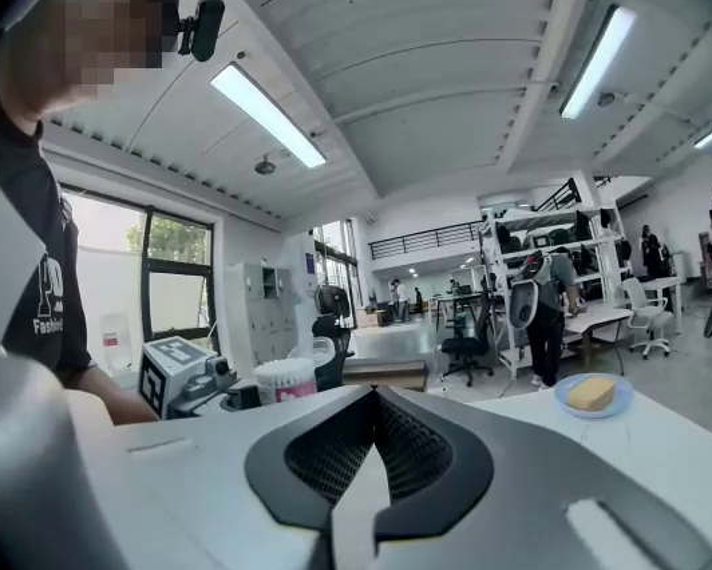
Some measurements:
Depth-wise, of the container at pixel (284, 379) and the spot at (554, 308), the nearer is the container at pixel (284, 379).
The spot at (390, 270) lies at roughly 16.2 feet from the camera.
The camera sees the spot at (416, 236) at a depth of 15.0 feet.
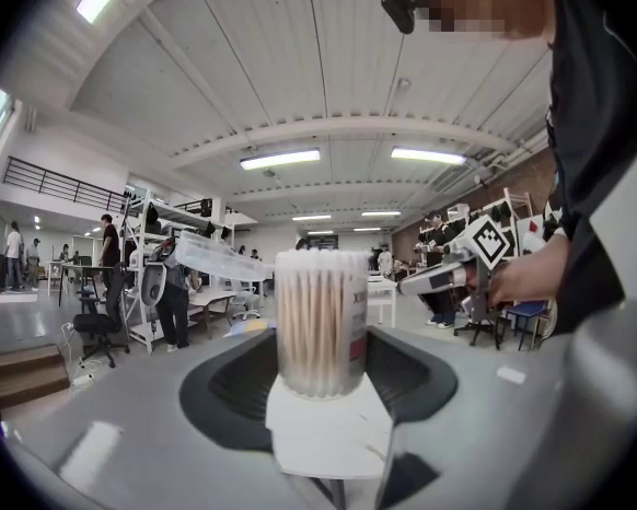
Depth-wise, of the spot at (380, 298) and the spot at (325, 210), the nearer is the spot at (380, 298).
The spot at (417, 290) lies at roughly 0.8 feet from the camera.
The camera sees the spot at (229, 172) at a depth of 9.3 feet.
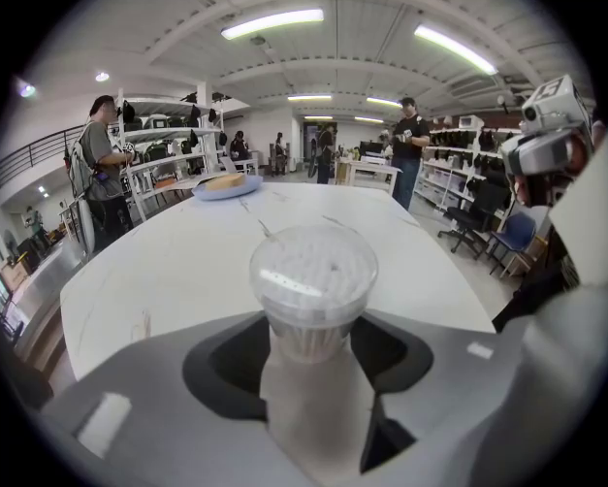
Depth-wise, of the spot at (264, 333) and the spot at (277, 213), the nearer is the spot at (264, 333).
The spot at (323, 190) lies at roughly 1.5 feet from the camera.
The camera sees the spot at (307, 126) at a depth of 14.6 feet.
